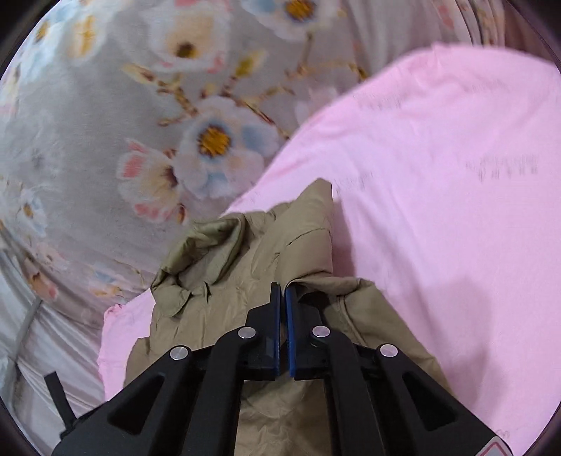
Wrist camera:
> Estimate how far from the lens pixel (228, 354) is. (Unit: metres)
Close to 0.066 metres.
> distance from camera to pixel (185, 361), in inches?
2.4 inches.
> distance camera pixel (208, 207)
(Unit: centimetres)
That's 47.7 centimetres.
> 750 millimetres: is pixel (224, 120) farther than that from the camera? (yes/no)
No
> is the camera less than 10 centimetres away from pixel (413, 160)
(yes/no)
No
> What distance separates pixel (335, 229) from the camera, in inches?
Somewhere near 9.4 inches.
